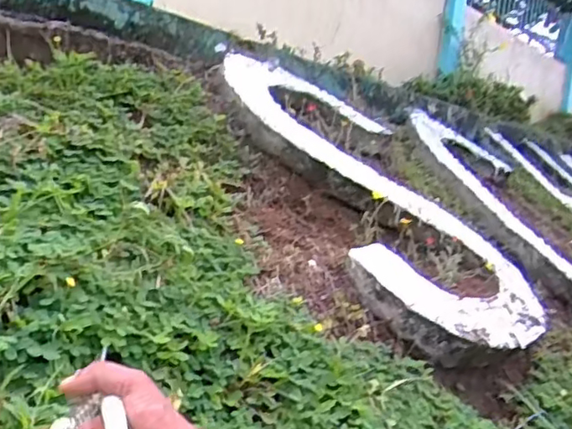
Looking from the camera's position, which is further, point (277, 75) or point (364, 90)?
point (364, 90)

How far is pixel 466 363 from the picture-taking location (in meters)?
1.49

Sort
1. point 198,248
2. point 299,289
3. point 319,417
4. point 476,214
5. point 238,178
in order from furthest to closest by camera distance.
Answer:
point 476,214, point 238,178, point 299,289, point 198,248, point 319,417

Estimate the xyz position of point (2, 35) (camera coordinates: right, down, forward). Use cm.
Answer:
(-66.7, -42.2, 142.9)

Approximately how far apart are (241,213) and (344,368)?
0.46 m

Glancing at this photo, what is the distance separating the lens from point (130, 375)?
40.0cm

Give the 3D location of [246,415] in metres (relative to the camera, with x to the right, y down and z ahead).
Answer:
(-0.067, 0.339, 1.024)

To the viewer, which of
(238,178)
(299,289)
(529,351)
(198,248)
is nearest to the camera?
(198,248)

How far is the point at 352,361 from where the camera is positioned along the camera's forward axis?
1234mm

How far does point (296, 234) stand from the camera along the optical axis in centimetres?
157.0

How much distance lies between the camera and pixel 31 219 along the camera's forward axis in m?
1.03

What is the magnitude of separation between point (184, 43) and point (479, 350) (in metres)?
1.22

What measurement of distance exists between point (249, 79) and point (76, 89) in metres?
0.60

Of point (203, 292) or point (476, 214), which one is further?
point (476, 214)

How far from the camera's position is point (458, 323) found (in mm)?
1463

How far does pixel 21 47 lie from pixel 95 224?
610mm

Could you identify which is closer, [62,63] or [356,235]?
[62,63]

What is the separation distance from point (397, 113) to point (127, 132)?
1.49m

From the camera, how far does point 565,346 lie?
6.940 ft

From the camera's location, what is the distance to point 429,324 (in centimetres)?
142.0

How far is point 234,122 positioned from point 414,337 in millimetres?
723

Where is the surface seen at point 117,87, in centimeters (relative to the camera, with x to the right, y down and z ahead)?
(-41.7, -31.3, 149.7)

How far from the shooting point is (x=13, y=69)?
1368 mm
